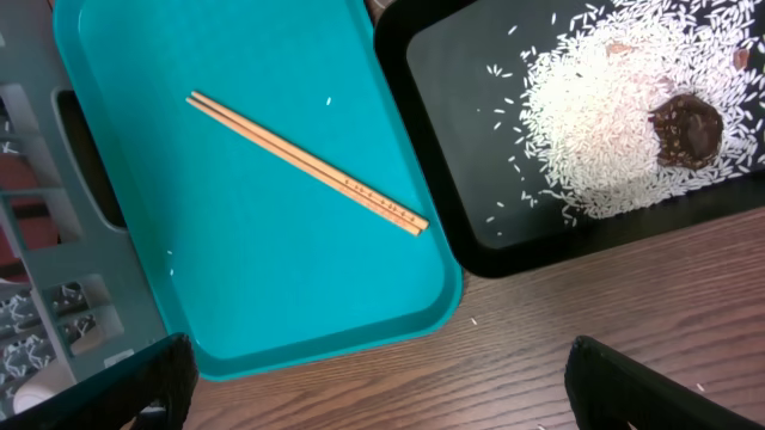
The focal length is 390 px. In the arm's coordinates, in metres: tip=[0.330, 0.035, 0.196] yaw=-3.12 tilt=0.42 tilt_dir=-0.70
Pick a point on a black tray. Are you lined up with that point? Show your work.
Black tray: at (471, 177)
Spot straight below the gripper: (468, 220)
Gap right in the image ≈ 0.001 m
Gap up in the image ≈ 0.031 m
Image right, in the arm's axes = (cos(yaw), sin(yaw)) = (cos(-3.12), sin(-3.12)) = (-1.000, -0.022)
Image up, in the arm's axes = (-sin(yaw), cos(yaw)) = (0.022, -1.000)
Move = gap right × image right + gap up × image up = 0.001 × (-1.000, -0.022) + 0.031 × (0.022, -1.000) = (0.000, -0.031) m
Target = tip + move = (0.330, 0.035) + (0.000, -0.031) = (0.330, 0.004) m
Length of the move = √(0.000² + (-0.031)²) = 0.031 m
Lined up (within 0.02 m)? 0.031 ≥ 0.02, so no
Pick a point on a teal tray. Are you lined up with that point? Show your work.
Teal tray: at (304, 282)
Spot straight below the gripper: (468, 220)
Gap right in the image ≈ -0.138 m
Gap up in the image ≈ -0.064 m
Image right, in the arm's axes = (cos(yaw), sin(yaw)) = (cos(-3.12), sin(-3.12)) = (-1.000, -0.022)
Image up, in the arm's axes = (-sin(yaw), cos(yaw)) = (0.022, -1.000)
Move = gap right × image right + gap up × image up = -0.138 × (-1.000, -0.022) + (-0.064) × (0.022, -1.000) = (0.137, 0.067) m
Target = tip + move = (0.330, 0.035) + (0.137, 0.067) = (0.467, 0.102) m
Length of the move = √(0.137² + 0.067²) = 0.153 m
Lined up (within 0.02 m)? 0.153 ≥ 0.02, so no
